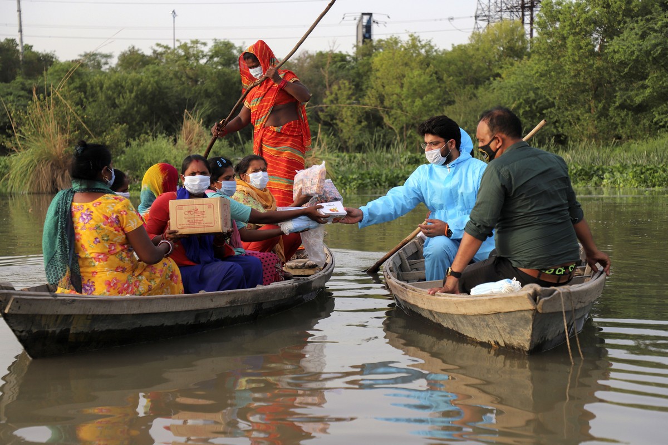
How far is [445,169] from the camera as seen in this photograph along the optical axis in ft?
17.3

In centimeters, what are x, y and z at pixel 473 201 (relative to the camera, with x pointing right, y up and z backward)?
(99, 15, -516)

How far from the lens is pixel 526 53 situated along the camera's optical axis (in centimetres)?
4562

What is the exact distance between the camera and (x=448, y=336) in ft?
15.3

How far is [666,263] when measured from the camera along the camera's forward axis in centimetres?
688

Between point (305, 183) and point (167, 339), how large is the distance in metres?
1.63

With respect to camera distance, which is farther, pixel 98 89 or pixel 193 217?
pixel 98 89

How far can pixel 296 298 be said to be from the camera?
559cm

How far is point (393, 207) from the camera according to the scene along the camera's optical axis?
542 cm

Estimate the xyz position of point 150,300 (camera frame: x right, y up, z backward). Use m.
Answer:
(-1.06, -0.45, -4.21)

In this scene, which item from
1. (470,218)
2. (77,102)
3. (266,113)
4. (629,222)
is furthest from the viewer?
(77,102)

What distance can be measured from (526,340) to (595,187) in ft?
52.7

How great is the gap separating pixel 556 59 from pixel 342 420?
93.8 ft

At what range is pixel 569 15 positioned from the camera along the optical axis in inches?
1119

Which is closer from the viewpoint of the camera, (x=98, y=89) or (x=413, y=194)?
(x=413, y=194)

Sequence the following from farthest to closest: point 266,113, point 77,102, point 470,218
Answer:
1. point 77,102
2. point 266,113
3. point 470,218

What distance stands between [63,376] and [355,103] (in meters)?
32.9

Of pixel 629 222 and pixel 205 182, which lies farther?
pixel 629 222

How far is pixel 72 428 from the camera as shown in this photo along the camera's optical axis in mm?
3184

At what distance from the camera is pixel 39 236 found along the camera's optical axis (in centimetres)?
1014

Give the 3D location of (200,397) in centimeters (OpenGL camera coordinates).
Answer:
(-65, -86, -356)

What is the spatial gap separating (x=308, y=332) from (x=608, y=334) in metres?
1.93

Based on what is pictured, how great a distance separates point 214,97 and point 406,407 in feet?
105
